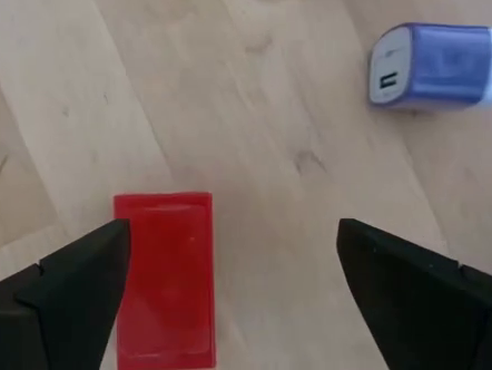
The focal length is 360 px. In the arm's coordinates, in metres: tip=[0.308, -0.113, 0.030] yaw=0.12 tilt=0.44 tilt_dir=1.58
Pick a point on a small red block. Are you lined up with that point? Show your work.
Small red block: at (165, 278)
Spot straight below the gripper: (221, 227)
Offset right in the image ≈ -0.021 m
Offset up in the image ≈ -0.016 m
Image right, in the arm's axes = (cos(yaw), sin(yaw)) = (cos(0.12), sin(0.12)) = (0.993, 0.120)
Image up, in the arm's axes = (-sin(yaw), cos(yaw)) = (-0.120, 0.993)
Move = offset right × image right + offset up × image up = -0.021 × (0.993, 0.120) + (-0.016) × (-0.120, 0.993) = (-0.019, -0.018) m
New position = tip + move = (0.308, -0.113) + (-0.019, -0.018) = (0.289, -0.131) m
Length of the move = √((-0.019)² + (-0.018)²) = 0.026 m
Lined up (within 0.02 m)? 0.026 ≥ 0.02, so no
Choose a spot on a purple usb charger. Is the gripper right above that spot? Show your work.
Purple usb charger: at (439, 66)
Spot straight below the gripper: (221, 227)
Offset right in the image ≈ 0.070 m
Offset up in the image ≈ 0.055 m
Image right, in the arm's axes = (cos(yaw), sin(yaw)) = (cos(0.12), sin(0.12)) = (0.993, 0.120)
Image up, in the arm's axes = (-sin(yaw), cos(yaw)) = (-0.120, 0.993)
Move = offset right × image right + offset up × image up = 0.070 × (0.993, 0.120) + 0.055 × (-0.120, 0.993) = (0.063, 0.063) m
New position = tip + move = (0.308, -0.113) + (0.063, 0.063) = (0.371, -0.050) m
Length of the move = √(0.063² + 0.063²) = 0.089 m
Lined up (within 0.02 m)? 0.089 ≥ 0.02, so no
